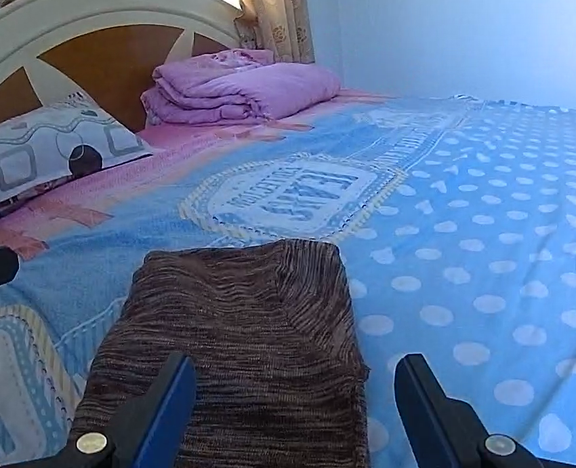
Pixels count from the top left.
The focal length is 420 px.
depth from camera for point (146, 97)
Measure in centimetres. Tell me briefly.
Looks like 125.0 cm.
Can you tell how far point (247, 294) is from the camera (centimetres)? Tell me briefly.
It's roughly 34.2 cm from the lens.
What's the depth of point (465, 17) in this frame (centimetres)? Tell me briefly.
It's about 190.1 cm away.
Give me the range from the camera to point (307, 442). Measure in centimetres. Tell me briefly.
Approximately 22.3 cm.
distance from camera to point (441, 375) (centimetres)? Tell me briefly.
Point (441, 375) sits about 28.0 cm away.
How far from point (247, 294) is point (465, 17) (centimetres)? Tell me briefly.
My estimate is 221.9 cm.
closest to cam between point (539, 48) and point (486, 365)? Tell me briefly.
Point (486, 365), by the look of it.
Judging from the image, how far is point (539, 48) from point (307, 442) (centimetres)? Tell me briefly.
That's roughly 228.1 cm.
